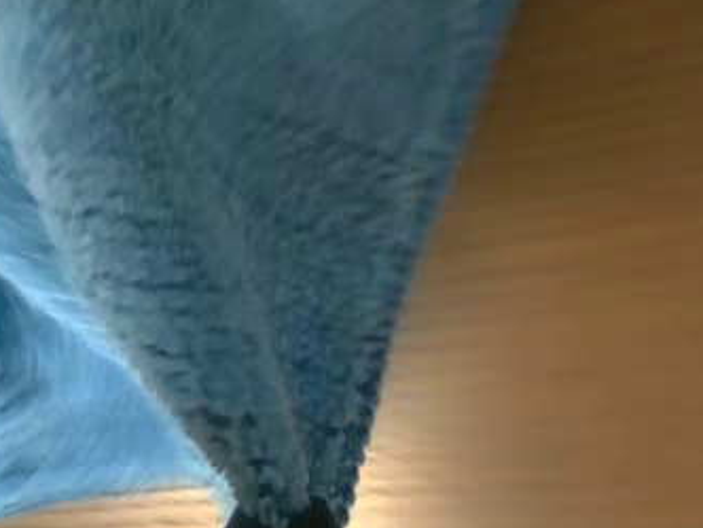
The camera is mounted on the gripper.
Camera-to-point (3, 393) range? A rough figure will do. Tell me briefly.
15 cm or so.
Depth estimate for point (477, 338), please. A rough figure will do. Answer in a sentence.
That's 15 cm.
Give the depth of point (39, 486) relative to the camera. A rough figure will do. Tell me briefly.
16 cm from the camera.
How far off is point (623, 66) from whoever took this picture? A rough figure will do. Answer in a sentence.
The depth is 13 cm.
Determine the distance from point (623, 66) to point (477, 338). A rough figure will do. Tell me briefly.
Looks like 6 cm.
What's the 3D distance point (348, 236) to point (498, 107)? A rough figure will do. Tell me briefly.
Close to 4 cm.
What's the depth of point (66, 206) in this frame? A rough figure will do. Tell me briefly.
Maybe 13 cm.
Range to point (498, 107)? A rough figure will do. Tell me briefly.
Roughly 14 cm.
